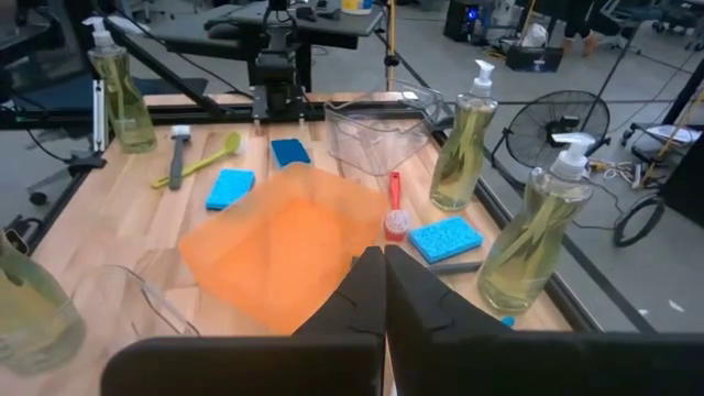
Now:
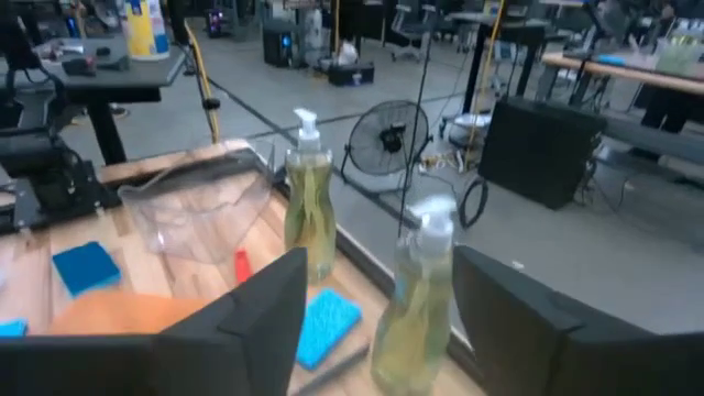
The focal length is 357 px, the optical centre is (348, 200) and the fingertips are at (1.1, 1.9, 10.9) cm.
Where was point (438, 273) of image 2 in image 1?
[563, 199]
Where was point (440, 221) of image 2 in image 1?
[576, 155]
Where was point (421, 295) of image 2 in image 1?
[543, 218]
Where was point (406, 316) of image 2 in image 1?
[522, 236]
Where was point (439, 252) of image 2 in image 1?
[571, 179]
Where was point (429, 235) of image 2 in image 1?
[563, 165]
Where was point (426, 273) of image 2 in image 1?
[552, 195]
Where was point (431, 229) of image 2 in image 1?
[567, 160]
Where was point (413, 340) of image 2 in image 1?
[522, 265]
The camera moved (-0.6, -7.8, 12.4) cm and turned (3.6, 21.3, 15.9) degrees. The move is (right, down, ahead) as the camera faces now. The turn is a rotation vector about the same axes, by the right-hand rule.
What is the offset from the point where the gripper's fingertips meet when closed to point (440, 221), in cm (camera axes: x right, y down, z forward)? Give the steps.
Same point in image 1: (576, 155)
Lens distortion: small
Without the rotation = (576, 155) rotated by (-3.6, -21.3, -15.9) degrees = (405, 147)
Shift in y = 147 - 221 = -74 px
Pixels from centre = 147 - 200 = -53 px
Depth = (focal length · move down - pixels from centre · move ahead) / shift = (357 · (-7.8) - (-53) · 12.4) / (-74) = (-2784.6 - (-657.2)) / (-74) = -2127.4 / (-74) = 28.7 cm
Right of the camera = (x - centre x) · depth / focal length = (440 - 348) · 28.7 / 357 = 7.4 cm
Down from the camera = (y - centre y) · depth / focal length = (221 - 200) · 28.7 / 357 = 1.7 cm
Offset = (right, down, depth) - fingertips = (7.4, 1.7, 28.7) - (1.1, 1.9, 10.9) = (6.3, -0.2, 17.8) cm
Would closing now pinch that exact spot? no
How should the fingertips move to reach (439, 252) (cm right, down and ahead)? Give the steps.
Same point in image 1: (571, 179)
Lens distortion: small
Without the rotation = (571, 179) rotated by (-3.6, -21.3, -15.9) degrees = (407, 168)
Shift in y = 168 - 252 = -84 px
Pixels from centre = 168 - 200 = -32 px
Depth = (focal length · move down - pixels from centre · move ahead) / shift = (357 · (-7.8) - (-32) · 12.4) / (-84) = (-2784.6 - (-396.8)) / (-84) = -2387.8 / (-84) = 28.4 cm
Right of the camera = (x - centre x) · depth / focal length = (439 - 348) · 28.4 / 357 = 7.2 cm
Down from the camera = (y - centre y) · depth / focal length = (252 - 200) · 28.4 / 357 = 4.1 cm
Offset = (right, down, depth) - fingertips = (7.2, 4.1, 28.4) - (1.1, 1.9, 10.9) = (6.1, 2.2, 17.5) cm
Would closing now pinch that exact spot? no
